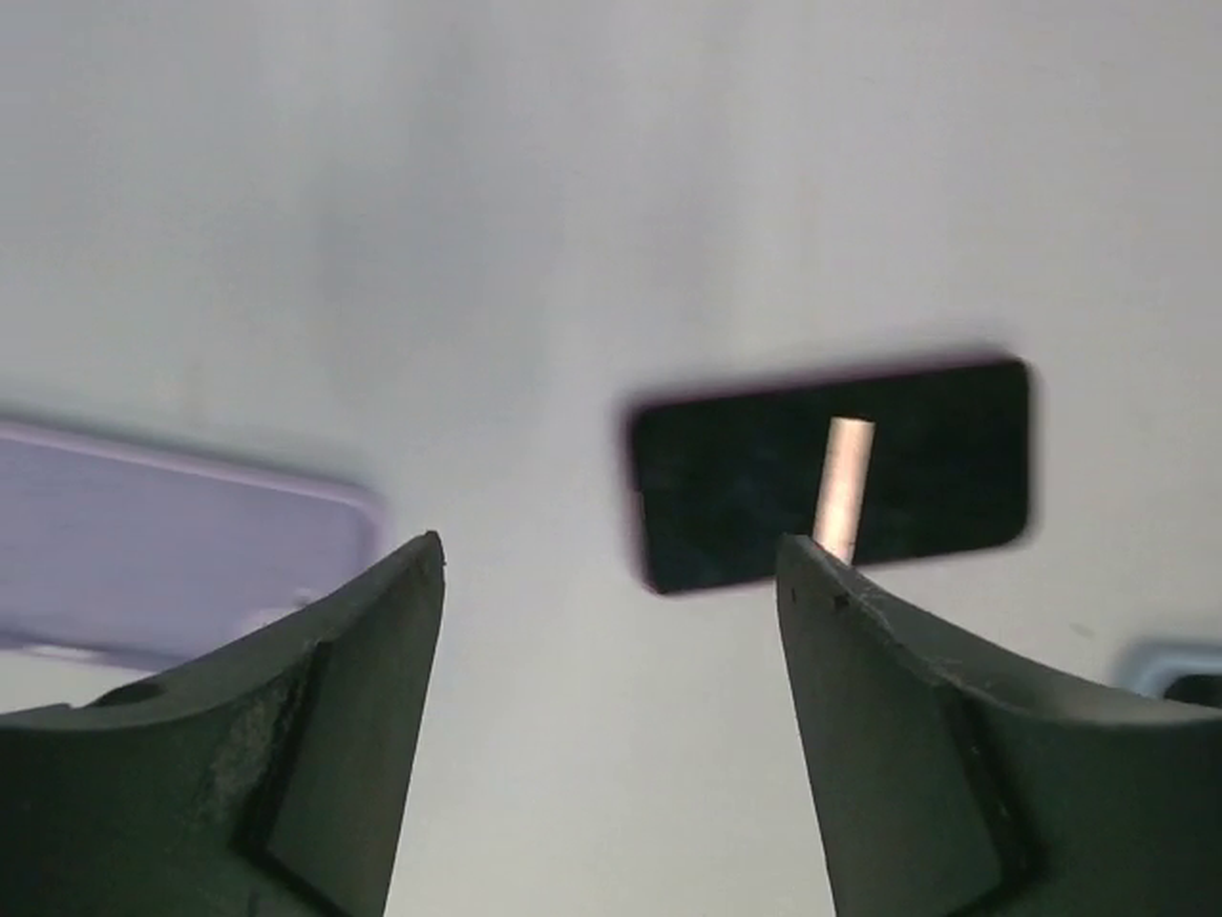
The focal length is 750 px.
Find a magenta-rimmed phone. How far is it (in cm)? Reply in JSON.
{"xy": [745, 480], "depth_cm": 26.0}
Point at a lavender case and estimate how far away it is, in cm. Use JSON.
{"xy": [174, 526], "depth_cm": 24.7}
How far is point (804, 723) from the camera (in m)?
0.129
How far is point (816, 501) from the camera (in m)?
0.264
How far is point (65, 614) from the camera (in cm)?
24.9
